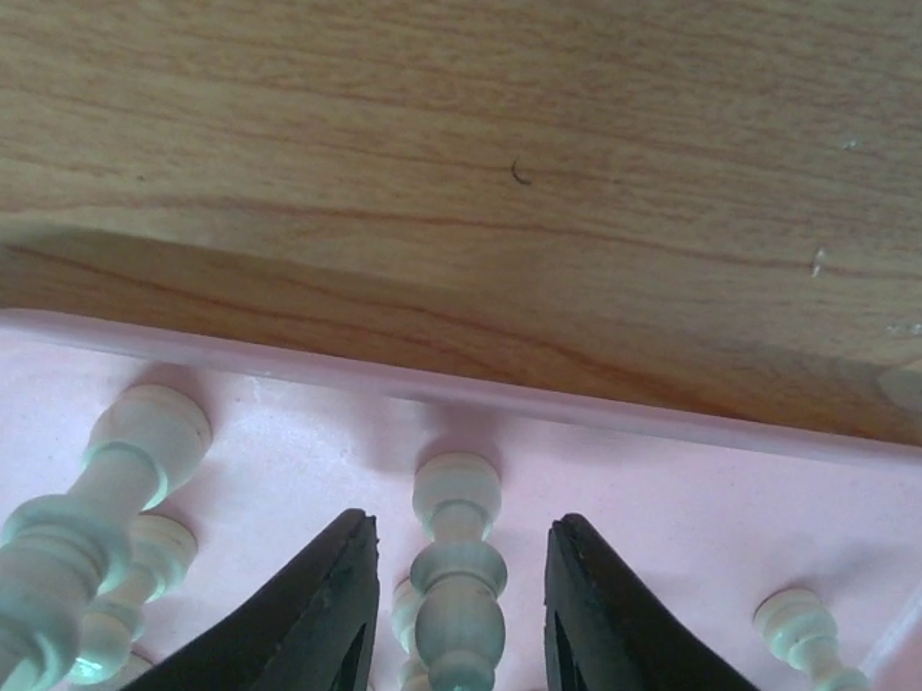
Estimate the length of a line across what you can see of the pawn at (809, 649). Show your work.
Real size ≈ 1.2 cm
Edges: (788, 663), (836, 632)
Size in the image = √((836 - 788)² + (663 - 632)²) = 57 px
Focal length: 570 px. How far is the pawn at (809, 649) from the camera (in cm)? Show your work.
Distance from the camera = focal length · real size / size in the image = 570 · 1.2 / 57 = 12.0 cm
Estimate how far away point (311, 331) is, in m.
0.098
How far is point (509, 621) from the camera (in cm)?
12.6
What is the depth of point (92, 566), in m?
0.069
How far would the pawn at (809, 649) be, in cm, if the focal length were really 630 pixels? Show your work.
Distance from the camera = focal length · real size / size in the image = 630 · 1.2 / 57 = 13.3 cm
